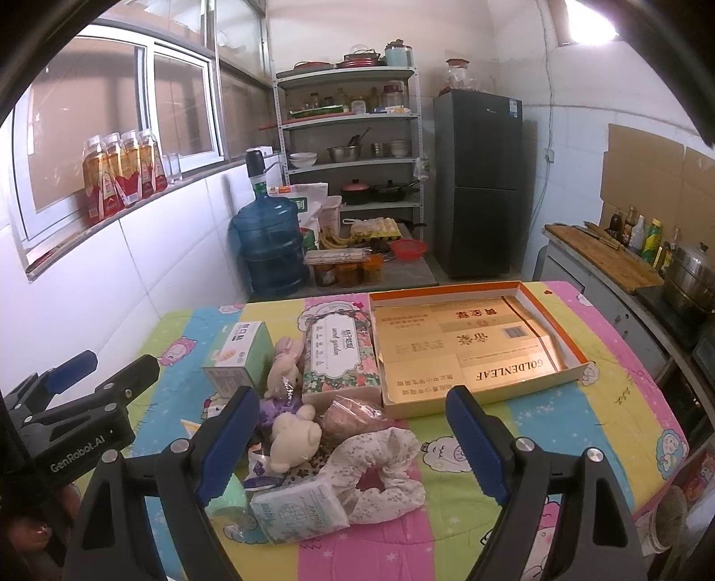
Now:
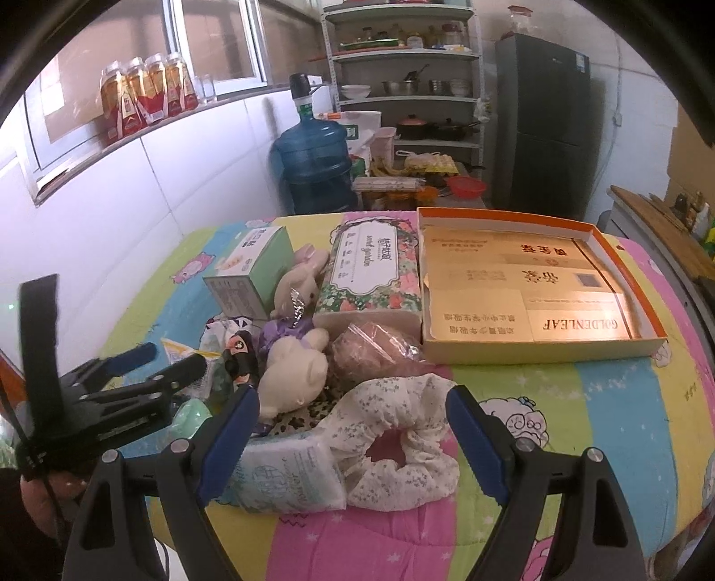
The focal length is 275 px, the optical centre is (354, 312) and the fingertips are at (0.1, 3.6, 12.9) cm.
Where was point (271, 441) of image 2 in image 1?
[289, 487]
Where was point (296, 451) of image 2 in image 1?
[309, 489]
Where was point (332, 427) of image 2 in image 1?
[330, 471]
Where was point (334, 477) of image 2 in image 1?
[338, 505]
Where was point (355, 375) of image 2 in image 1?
[340, 435]
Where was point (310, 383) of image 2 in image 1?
[310, 443]
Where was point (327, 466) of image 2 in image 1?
[332, 497]
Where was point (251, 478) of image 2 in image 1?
[278, 515]
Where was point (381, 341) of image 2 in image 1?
[355, 410]
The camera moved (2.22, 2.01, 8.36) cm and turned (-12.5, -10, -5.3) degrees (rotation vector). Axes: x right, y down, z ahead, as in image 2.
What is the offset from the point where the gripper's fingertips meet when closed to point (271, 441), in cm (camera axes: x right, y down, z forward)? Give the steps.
Match in image 1: (289, 487)
Lens distortion: too large to triangulate
Depth by eye ~ 15.3 cm
Right of the camera ~ -5.2 cm
Down from the camera ~ 8.1 cm
From the fingertips = (right, down, depth) - fingertips = (-5.2, 8.1, 15.3) - (0.1, 3.6, 12.9) = (-5.3, 4.5, 2.4) cm
Is that point where the fingertips would close? no
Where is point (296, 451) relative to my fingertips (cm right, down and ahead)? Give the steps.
Match in image 1: (309, 489)
Lens distortion: too large to triangulate
Depth by eye ~ 14.5 cm
Right of the camera ~ -3.4 cm
Down from the camera ~ 8.2 cm
From the fingertips = (right, down, depth) - fingertips = (-3.4, 8.2, 14.5) - (0.1, 3.6, 12.9) = (-3.5, 4.6, 1.6) cm
Is that point where the fingertips would close? no
